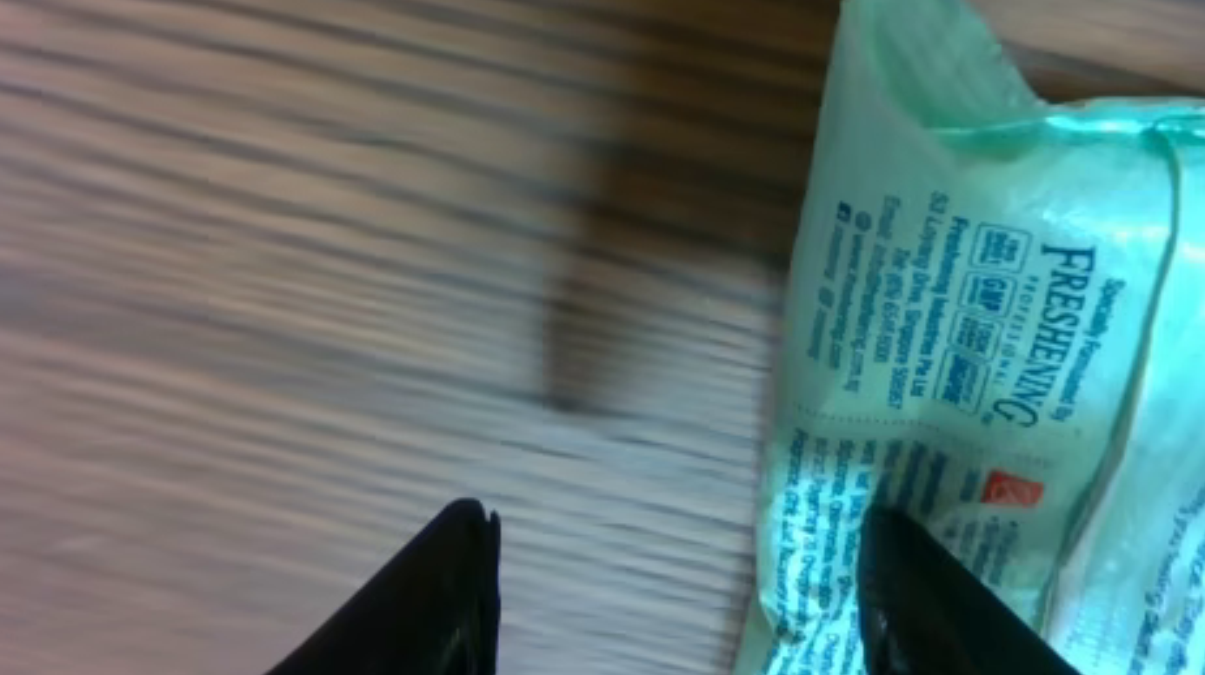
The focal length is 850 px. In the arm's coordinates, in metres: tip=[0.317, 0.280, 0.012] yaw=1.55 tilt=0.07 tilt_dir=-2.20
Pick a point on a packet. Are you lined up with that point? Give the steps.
Packet: pixel (1164, 358)
Going straight down, the gripper lands at: (709, 448)
Gap right in the picture: about 0.049 m
Gap up in the picture: about 0.024 m
Picture right, in the arm's axes = (cos(yaw), sin(yaw)) = (cos(1.55), sin(1.55)) = (0.021, 1.000)
Picture up, in the arm's axes = (-sin(yaw), cos(yaw)) = (-1.000, 0.021)
Move = gap right * picture right + gap up * picture up = 0.049 * (0.021, 1.000) + 0.024 * (-1.000, 0.021) = (-0.023, 0.050) m
Target = tip + move = (0.317, 0.280) + (-0.023, 0.050) = (0.294, 0.330) m
Length of the move = sqrt((-0.023)^2 + 0.050^2) = 0.055 m
Lined up (within 0.02 m)? 0.055 >= 0.02, so no
